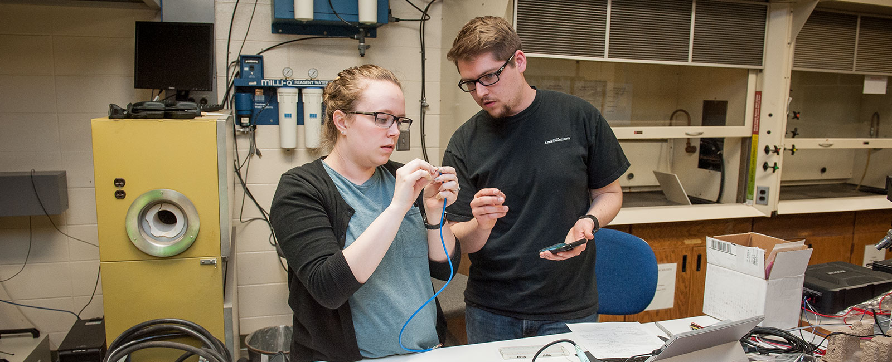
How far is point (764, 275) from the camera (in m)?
1.531
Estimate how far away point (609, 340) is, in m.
1.385
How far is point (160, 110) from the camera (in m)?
2.012
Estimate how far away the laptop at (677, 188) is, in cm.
306.4
